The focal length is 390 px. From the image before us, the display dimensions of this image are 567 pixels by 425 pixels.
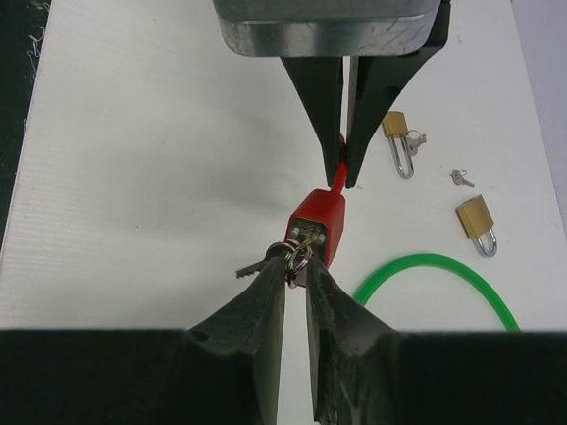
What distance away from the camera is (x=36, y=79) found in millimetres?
247

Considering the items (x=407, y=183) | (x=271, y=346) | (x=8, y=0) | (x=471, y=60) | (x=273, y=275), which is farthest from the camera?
(x=471, y=60)

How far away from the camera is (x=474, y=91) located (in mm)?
547

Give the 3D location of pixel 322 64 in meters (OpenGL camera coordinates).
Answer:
(0.014, 0.054, -0.139)

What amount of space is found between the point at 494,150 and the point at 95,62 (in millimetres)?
503

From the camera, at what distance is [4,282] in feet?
0.69

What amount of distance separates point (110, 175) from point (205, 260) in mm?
84

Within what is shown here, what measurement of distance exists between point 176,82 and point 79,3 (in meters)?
0.08

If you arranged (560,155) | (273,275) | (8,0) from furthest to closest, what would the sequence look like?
1. (560,155)
2. (8,0)
3. (273,275)

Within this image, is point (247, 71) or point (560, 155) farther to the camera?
point (560, 155)

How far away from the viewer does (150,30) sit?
0.980ft

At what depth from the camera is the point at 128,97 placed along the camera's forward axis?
0.27 metres

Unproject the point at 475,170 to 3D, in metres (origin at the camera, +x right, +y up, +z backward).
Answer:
(0.249, 0.055, -0.489)

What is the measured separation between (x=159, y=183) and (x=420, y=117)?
0.33 meters

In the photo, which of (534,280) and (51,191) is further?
(534,280)

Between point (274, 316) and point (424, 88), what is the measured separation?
0.46m

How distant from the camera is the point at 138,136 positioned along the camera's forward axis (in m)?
0.27

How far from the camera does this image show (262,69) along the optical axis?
34.6 cm

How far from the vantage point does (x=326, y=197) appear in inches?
6.11

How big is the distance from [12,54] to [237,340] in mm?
279

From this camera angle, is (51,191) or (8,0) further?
(8,0)

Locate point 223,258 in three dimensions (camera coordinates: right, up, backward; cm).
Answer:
(-4.3, -3.3, -27.6)

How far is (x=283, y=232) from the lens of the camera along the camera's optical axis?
0.31 m
